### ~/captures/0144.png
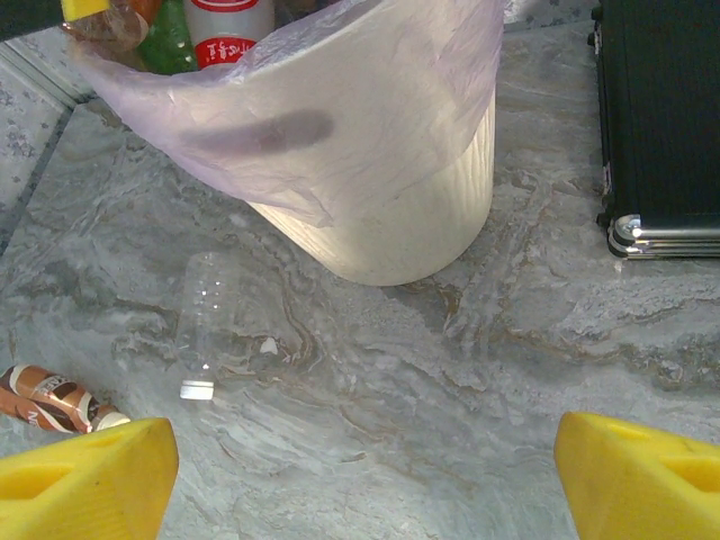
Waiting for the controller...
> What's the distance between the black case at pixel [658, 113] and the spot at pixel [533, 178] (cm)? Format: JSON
{"estimate_cm": 11.8}
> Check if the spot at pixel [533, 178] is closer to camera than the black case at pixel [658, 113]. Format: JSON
{"estimate": false}
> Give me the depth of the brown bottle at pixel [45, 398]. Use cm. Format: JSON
{"estimate_cm": 47.7}
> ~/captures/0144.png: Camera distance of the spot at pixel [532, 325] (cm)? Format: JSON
{"estimate_cm": 39.7}
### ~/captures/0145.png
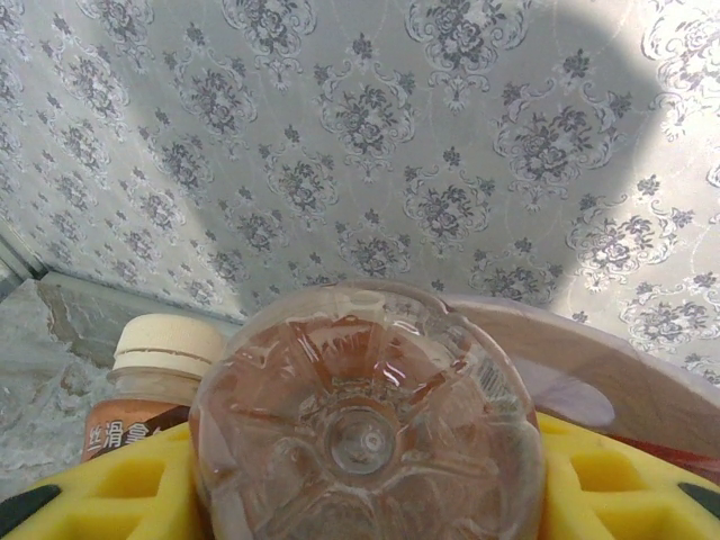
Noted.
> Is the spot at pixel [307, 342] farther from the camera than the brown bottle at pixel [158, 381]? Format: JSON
{"estimate": false}
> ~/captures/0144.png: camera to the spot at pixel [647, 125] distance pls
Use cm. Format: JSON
{"estimate_cm": 37.1}
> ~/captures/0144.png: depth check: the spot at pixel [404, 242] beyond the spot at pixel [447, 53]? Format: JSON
{"estimate": true}
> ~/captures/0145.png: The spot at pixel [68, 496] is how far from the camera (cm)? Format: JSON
{"estimate_cm": 6.2}
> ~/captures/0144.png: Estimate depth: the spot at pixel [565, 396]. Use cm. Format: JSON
{"estimate_cm": 36.6}
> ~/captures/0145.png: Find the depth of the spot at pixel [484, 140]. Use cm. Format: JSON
{"estimate_cm": 27.1}
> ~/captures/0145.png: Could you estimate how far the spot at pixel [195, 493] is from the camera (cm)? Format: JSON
{"estimate_cm": 6.9}
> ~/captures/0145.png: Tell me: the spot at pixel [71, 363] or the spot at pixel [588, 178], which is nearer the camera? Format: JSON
{"estimate": "spot at pixel [588, 178]"}
